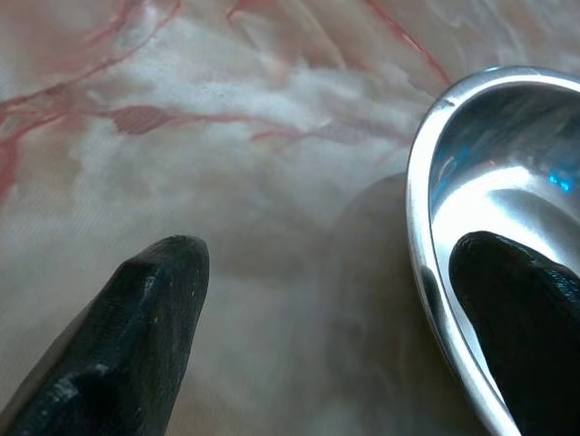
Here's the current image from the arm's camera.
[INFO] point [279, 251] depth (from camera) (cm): 14.6
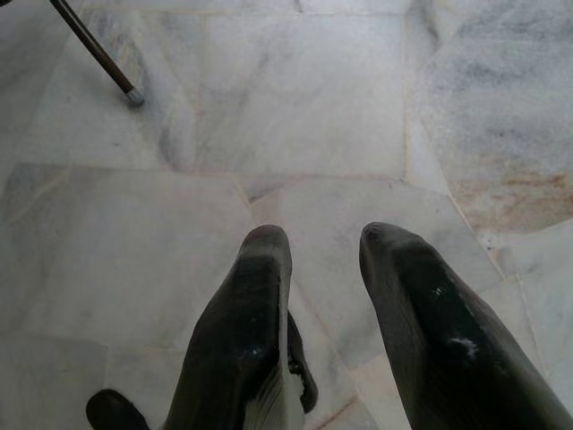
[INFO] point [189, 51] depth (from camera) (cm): 71.9
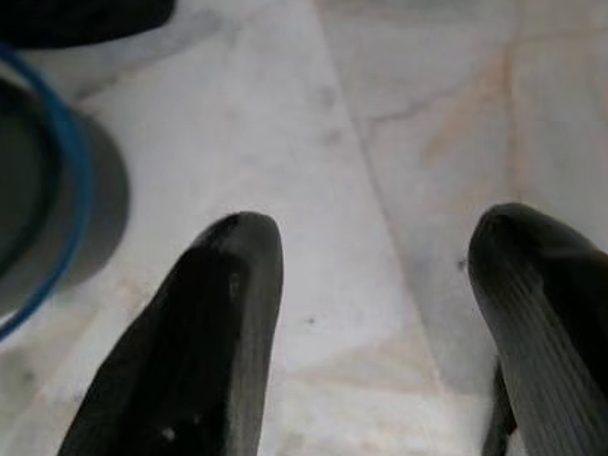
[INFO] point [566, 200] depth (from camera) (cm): 63.6
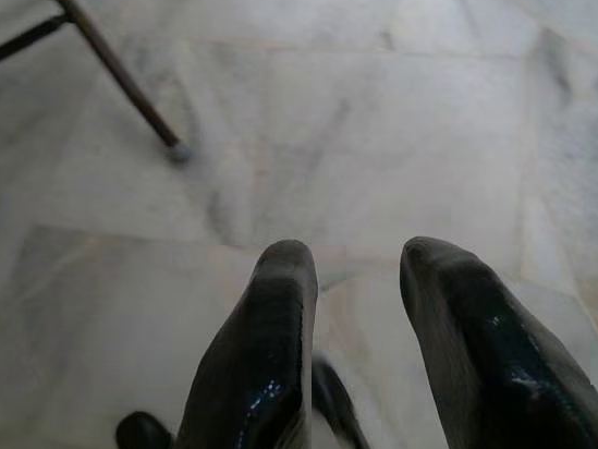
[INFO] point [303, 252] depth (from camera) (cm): 9.3
